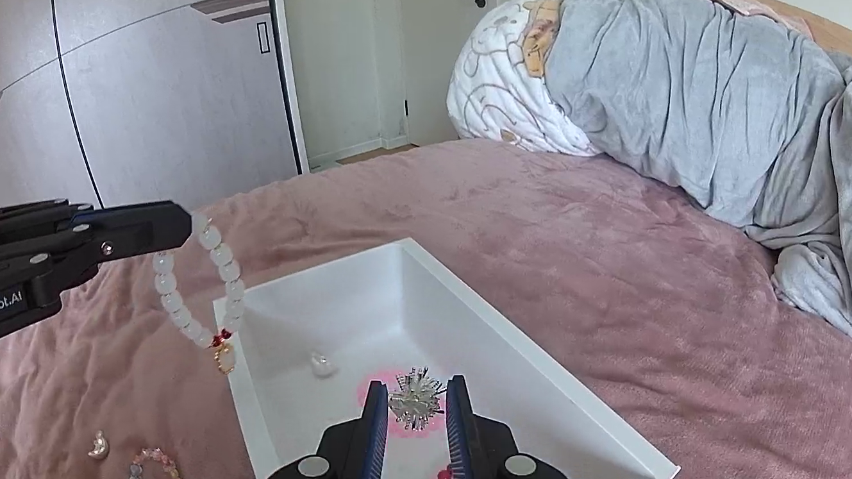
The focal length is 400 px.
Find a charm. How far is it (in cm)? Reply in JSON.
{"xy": [417, 400], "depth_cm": 11.9}
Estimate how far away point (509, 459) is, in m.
0.08
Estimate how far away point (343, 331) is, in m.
0.37
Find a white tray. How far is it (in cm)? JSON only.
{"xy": [384, 307], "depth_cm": 37.9}
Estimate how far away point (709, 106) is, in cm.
48.0
